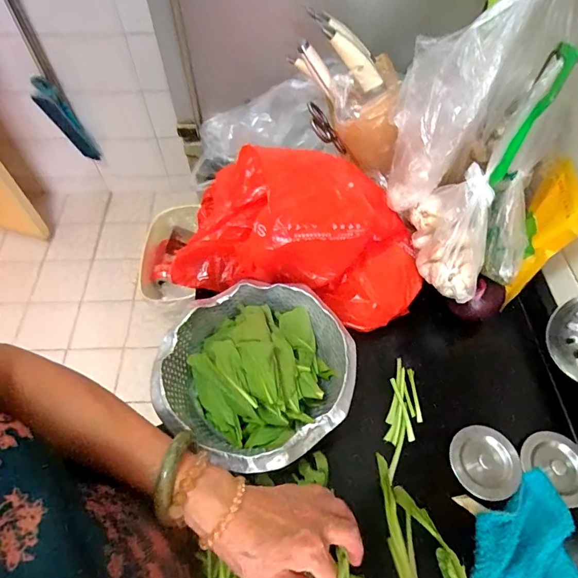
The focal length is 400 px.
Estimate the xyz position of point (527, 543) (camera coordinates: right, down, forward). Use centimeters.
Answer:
(27.6, 29.4, 46.8)

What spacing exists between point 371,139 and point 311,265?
0.771ft

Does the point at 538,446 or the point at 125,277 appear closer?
the point at 538,446

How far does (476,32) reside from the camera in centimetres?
41.3

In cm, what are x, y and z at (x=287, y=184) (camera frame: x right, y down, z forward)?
(-0.1, -11.9, 46.1)

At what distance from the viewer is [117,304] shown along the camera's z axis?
5.426ft

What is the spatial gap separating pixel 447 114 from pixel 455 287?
0.687 feet

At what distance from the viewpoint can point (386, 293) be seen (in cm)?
57.6

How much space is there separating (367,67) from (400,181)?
0.158m

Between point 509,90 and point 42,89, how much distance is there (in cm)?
177.9

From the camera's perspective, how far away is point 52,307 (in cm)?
171.4

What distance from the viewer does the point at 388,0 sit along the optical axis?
725mm

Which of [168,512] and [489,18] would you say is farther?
[489,18]

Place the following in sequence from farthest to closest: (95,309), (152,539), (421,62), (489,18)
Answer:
(95,309)
(421,62)
(489,18)
(152,539)

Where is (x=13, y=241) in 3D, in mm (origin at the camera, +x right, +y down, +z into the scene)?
(-1286, -222, 1886)

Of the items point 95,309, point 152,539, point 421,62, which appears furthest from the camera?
point 95,309

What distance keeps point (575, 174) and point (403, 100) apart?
0.796 ft

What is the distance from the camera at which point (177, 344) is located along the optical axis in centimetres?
54.7

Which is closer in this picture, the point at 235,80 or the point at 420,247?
the point at 420,247

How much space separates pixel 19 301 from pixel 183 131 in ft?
4.465

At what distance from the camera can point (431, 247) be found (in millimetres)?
543

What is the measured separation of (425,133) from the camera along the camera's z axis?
483 mm

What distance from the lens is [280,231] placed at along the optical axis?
0.466 m
